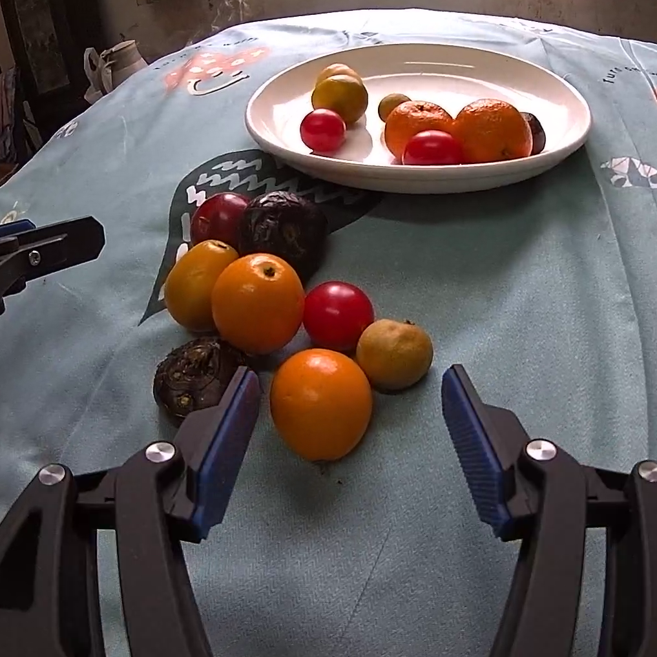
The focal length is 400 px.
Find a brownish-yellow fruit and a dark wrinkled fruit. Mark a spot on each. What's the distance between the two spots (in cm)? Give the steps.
Brownish-yellow fruit: pixel (395, 354), depth ≈ 13.9 cm
Dark wrinkled fruit: pixel (195, 377), depth ≈ 13.7 cm
Difference across the image ≈ 7.5 cm
Depth difference = 13.9 − 13.7 = 0.2 cm
Straight-line distance = √(difference across the image² + depth difference²) = √(7.5² + 0.2²) = 7.5 cm
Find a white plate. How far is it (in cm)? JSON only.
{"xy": [565, 101], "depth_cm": 25.4}
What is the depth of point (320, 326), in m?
0.153
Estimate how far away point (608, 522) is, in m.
0.060
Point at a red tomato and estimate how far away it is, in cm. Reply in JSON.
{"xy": [339, 314], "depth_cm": 15.2}
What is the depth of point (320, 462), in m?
0.129
